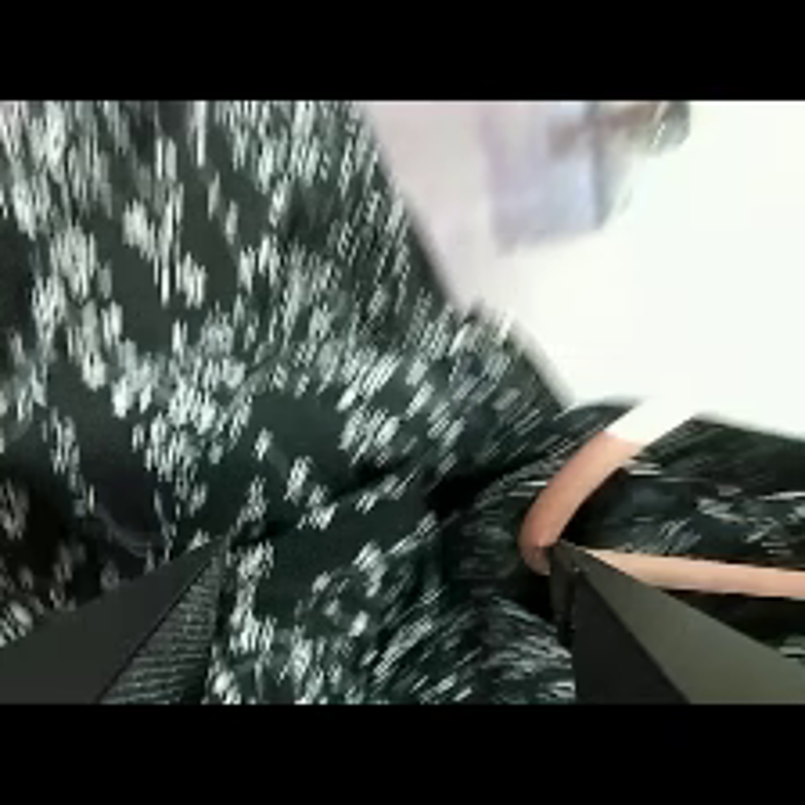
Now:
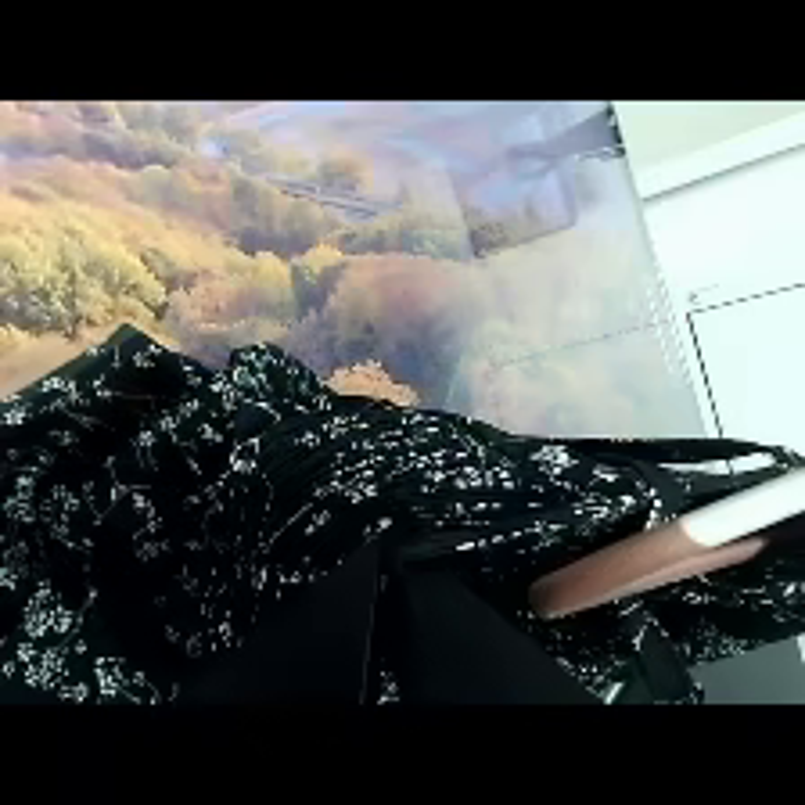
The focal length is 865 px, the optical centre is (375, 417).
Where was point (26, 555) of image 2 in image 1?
on the gripper
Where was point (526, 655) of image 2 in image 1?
on the gripper
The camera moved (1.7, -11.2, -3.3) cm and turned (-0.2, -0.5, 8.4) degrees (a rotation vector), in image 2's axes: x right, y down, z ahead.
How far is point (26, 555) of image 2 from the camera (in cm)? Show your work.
Same point in image 1: it moves with the camera, so can't triangulate
Estimated depth ≈ 12.8 cm
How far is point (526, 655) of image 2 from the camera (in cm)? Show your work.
Same point in image 1: it moves with the camera, so can't triangulate
Estimated depth ≈ 11.9 cm
